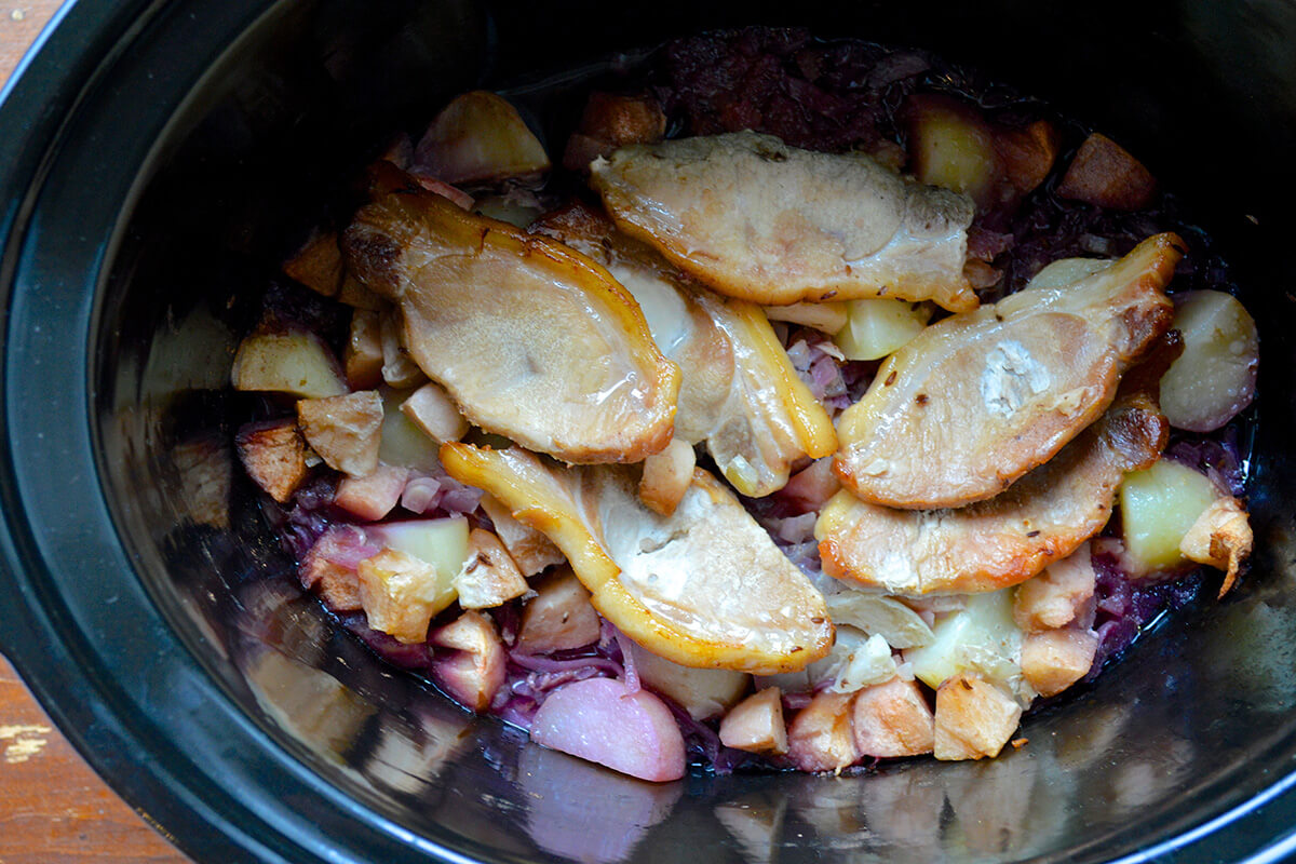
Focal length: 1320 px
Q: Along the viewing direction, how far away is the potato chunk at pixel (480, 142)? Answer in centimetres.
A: 36.9 cm, roughly.
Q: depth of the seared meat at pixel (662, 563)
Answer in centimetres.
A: 35.9 cm.
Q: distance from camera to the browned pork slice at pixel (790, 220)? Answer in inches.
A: Estimated at 14.1 in.
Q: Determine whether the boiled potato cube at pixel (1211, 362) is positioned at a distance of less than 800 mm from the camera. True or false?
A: true
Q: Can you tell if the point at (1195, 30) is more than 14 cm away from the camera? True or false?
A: true
